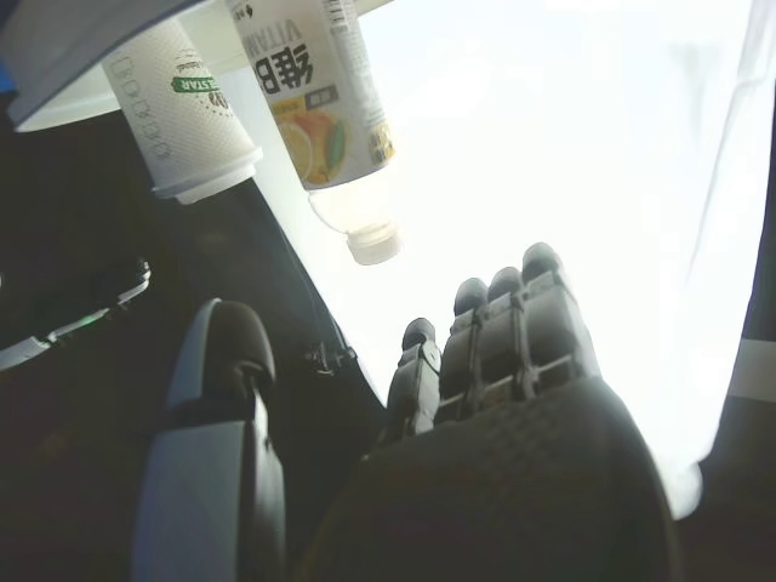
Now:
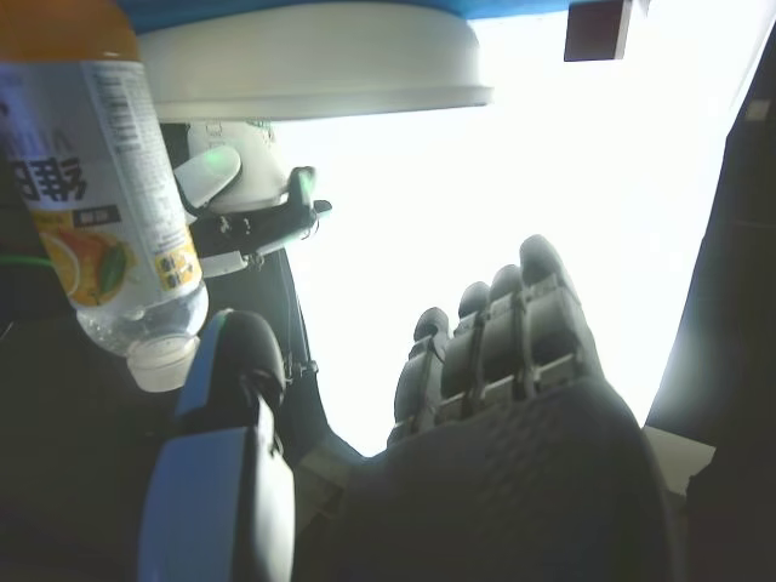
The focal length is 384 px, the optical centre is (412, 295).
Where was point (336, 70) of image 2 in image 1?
out of view
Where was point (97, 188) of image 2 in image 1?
moved
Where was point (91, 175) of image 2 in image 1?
moved
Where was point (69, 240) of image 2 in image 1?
moved
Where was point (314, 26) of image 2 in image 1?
out of view
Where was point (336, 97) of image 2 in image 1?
out of view
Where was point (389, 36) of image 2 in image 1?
out of view
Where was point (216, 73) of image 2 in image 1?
out of view
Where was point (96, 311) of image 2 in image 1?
moved
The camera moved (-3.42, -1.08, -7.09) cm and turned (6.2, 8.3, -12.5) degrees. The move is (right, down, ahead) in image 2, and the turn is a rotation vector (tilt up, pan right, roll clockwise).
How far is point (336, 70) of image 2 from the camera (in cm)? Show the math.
In image 1: out of view, so can't triangulate
Depth by eye ≈ 18.0 cm
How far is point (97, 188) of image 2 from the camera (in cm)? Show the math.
In image 1: it moved, so can't triangulate
Depth by eye ≈ 14.5 cm
